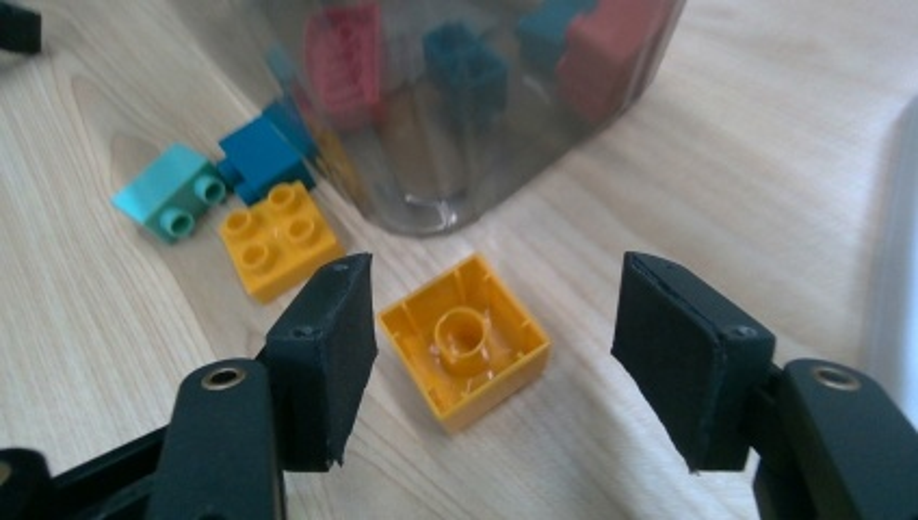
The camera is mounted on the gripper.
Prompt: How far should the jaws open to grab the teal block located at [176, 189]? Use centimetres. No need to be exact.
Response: approx. 3 centimetres

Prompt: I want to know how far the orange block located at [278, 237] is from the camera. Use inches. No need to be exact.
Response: approx. 6 inches

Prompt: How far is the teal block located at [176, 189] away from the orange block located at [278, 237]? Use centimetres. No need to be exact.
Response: approx. 4 centimetres

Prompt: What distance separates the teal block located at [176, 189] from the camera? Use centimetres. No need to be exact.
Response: approx. 16 centimetres

